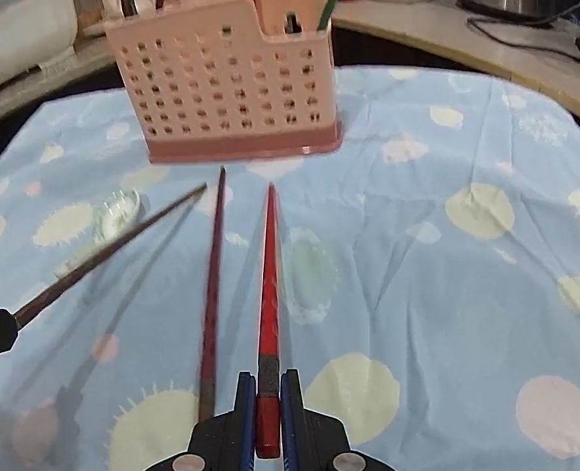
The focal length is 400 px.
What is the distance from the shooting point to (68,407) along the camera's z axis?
0.189 m

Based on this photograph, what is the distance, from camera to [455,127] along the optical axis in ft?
1.156

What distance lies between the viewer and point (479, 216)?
260mm

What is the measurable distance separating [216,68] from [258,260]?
16.3cm

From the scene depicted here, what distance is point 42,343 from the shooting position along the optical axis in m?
0.226

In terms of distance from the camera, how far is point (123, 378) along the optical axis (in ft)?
0.663

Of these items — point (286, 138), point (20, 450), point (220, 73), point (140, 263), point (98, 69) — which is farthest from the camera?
point (98, 69)

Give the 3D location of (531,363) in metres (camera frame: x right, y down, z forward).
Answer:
(0.126, 0.062, 0.177)

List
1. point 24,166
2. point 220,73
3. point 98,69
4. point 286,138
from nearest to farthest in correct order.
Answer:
point 220,73, point 286,138, point 24,166, point 98,69

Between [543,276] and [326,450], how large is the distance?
202 mm

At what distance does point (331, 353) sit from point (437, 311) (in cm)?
6.4

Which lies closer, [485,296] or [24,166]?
[485,296]

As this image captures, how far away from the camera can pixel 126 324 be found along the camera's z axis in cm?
23.1

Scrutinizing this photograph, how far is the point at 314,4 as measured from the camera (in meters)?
0.312

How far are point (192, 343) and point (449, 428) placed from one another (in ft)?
0.468

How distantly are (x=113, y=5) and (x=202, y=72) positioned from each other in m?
0.616

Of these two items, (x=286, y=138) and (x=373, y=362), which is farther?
(x=286, y=138)

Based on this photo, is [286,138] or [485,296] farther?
[286,138]

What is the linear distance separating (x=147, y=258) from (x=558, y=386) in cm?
26.8

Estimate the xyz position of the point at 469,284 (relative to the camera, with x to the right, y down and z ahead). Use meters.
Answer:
(0.105, 0.026, 0.220)

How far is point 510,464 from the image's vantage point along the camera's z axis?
140 millimetres

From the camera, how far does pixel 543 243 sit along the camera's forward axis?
234 millimetres

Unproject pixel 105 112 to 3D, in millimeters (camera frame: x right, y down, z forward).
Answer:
(-231, -163, 468)
